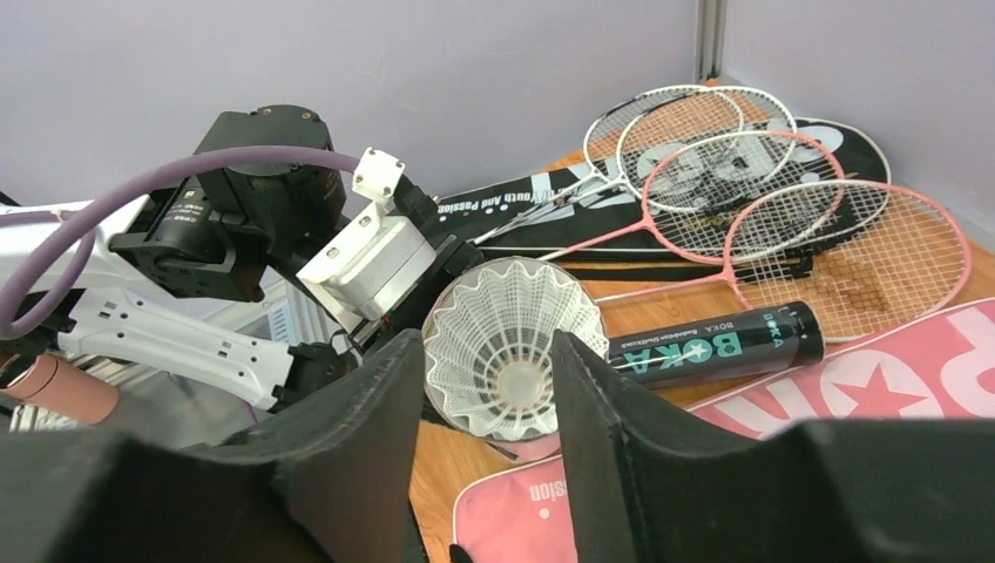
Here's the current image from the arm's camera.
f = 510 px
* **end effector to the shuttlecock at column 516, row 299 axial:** 3.3 centimeters
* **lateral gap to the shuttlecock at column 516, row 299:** right 1.5 centimeters
